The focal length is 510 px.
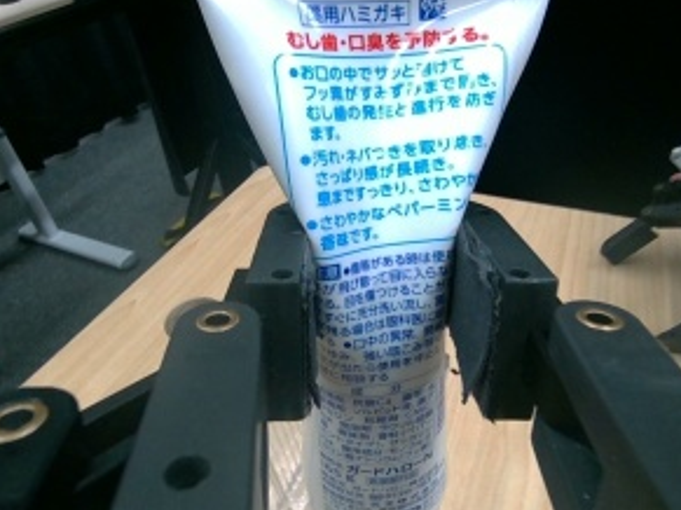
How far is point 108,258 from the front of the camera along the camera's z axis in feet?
4.635

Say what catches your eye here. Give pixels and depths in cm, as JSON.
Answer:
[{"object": "tube", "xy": [387, 178], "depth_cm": 8.9}]

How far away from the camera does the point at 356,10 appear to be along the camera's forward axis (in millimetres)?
78

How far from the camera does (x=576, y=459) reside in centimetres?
7.2

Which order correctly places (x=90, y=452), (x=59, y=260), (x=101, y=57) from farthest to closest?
(x=101, y=57) > (x=59, y=260) > (x=90, y=452)

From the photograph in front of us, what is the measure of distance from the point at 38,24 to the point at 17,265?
33.20 inches

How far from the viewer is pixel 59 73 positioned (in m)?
1.843

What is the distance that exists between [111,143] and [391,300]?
2207 millimetres

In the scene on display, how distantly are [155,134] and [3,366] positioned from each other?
1152 mm

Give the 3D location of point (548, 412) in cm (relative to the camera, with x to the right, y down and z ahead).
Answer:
(3.2, 2.5, 7.9)

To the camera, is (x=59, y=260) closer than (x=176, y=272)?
No

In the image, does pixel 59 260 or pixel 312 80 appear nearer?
pixel 312 80

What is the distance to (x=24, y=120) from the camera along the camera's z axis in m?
1.784

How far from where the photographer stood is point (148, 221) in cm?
158.6

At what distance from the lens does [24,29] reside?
87.4 centimetres

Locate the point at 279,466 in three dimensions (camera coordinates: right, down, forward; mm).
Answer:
(-35, 121, 291)

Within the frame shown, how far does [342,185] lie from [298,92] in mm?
17

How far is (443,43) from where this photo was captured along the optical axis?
0.082m
